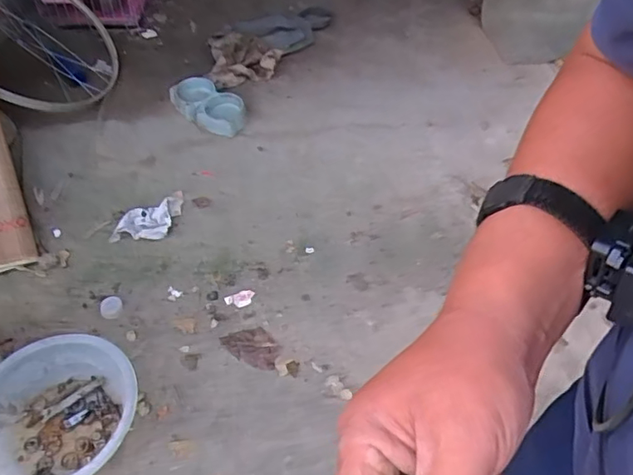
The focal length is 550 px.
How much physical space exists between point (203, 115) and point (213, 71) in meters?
0.186

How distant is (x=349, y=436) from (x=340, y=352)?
111.4 centimetres

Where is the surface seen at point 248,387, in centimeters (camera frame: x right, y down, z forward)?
(-15.6, 34.5, 126.4)

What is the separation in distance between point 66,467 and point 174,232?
0.637 meters

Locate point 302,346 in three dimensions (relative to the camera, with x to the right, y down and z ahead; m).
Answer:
(-0.033, 0.263, 1.321)

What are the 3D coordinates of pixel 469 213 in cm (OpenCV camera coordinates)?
(43.1, -6.9, 154.4)

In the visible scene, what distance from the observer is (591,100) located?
0.305 m

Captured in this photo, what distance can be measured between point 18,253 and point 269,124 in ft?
2.559

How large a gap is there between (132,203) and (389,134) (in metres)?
0.780

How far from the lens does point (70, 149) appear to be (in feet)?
5.159

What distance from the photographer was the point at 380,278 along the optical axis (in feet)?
4.791

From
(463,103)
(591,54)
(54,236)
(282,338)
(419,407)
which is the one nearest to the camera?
(419,407)

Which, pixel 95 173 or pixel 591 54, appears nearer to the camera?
pixel 591 54

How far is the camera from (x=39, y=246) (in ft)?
4.822

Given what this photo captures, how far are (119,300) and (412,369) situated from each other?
1.278 metres

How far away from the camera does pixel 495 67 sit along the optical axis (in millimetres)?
1801

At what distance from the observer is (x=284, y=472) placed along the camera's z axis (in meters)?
1.139

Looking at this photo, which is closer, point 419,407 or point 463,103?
point 419,407

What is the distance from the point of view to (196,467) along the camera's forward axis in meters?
1.148

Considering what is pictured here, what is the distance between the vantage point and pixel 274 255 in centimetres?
151.1

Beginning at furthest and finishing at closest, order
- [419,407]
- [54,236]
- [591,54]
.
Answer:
[54,236], [591,54], [419,407]

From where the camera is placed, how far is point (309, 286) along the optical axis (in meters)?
1.442
